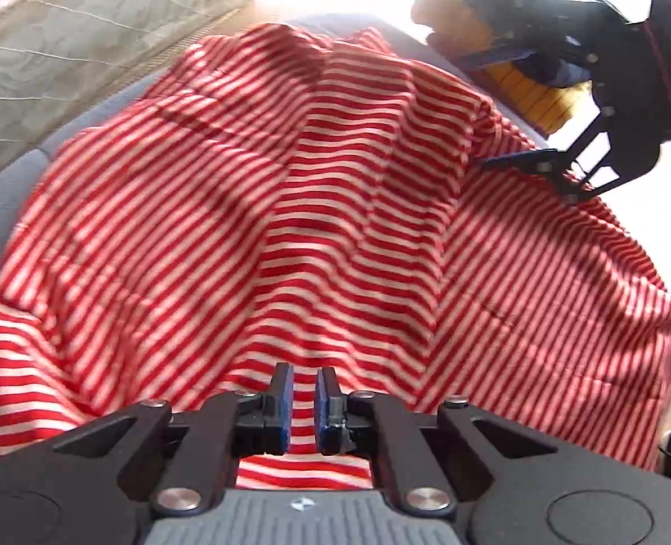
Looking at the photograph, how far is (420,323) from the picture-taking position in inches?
10.12

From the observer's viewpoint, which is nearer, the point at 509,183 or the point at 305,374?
the point at 305,374

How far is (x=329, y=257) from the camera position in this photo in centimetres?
24.9

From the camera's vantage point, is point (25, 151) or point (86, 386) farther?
point (25, 151)

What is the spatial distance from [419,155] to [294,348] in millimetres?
161

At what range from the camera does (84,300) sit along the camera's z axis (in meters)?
0.213

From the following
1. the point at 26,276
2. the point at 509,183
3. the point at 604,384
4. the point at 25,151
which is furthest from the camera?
the point at 25,151

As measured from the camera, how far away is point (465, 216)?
0.306 meters

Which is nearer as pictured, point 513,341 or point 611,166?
point 611,166

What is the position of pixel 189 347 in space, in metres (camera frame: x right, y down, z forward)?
(-0.083, 0.043, 0.226)

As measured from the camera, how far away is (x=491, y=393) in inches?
10.11

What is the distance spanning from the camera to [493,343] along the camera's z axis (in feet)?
0.886

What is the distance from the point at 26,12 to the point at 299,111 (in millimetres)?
288

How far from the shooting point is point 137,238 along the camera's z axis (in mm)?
241

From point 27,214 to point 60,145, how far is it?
4.02 inches

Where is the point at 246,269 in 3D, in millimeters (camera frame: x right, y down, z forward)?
(-54, -2, 252)

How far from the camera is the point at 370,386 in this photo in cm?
23.6

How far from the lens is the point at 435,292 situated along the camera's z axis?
10.57 inches

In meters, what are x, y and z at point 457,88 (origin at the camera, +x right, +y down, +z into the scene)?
(0.093, -0.137, 0.284)

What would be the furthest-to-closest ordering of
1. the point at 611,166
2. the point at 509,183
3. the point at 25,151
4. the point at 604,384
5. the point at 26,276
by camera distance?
the point at 25,151 > the point at 509,183 > the point at 604,384 > the point at 611,166 > the point at 26,276

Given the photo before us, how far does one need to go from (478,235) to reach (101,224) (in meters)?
0.262

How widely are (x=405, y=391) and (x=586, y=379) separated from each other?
0.516 ft

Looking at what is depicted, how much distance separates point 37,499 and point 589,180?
1.004 feet
